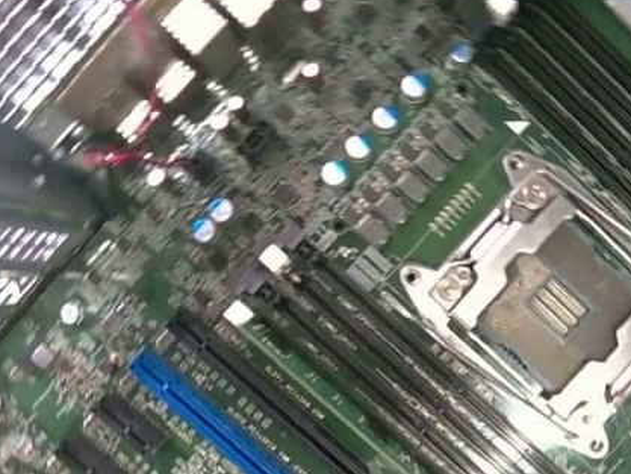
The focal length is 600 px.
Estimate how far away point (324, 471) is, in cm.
22.5
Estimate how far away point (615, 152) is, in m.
0.22
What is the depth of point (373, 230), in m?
0.21
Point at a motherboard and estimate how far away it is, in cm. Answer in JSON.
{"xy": [444, 243], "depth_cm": 22.1}
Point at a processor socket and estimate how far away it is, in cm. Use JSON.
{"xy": [554, 299], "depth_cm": 22.1}
